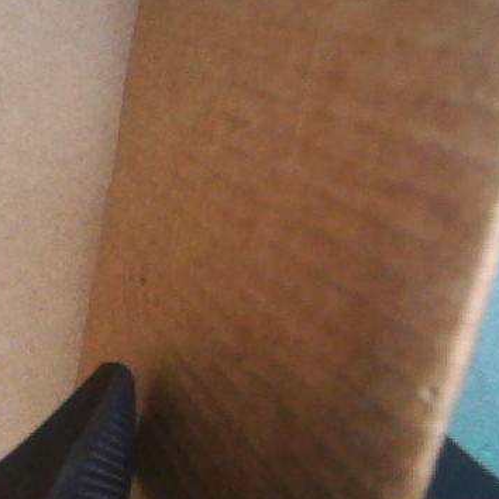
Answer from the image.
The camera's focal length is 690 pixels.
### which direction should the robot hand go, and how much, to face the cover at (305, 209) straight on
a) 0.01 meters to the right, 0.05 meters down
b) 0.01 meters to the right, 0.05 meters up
b

